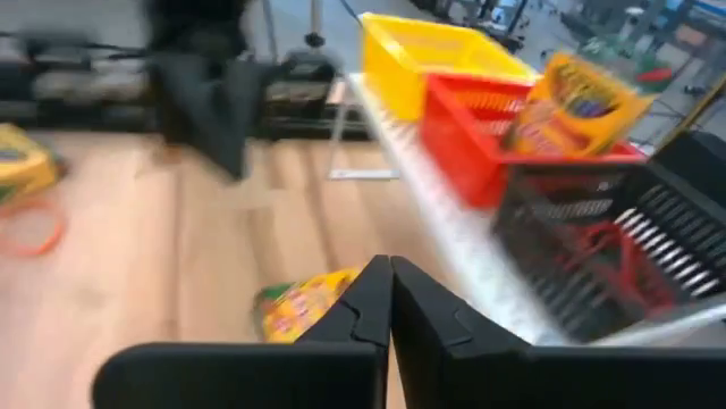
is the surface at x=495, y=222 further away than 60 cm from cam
No
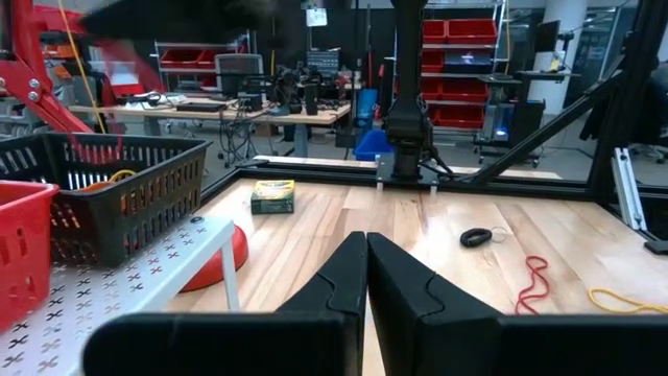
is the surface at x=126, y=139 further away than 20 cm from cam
Yes
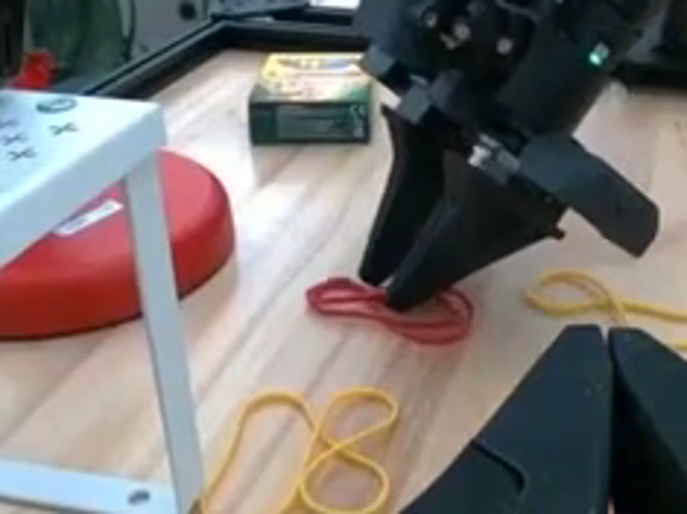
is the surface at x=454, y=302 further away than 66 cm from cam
No
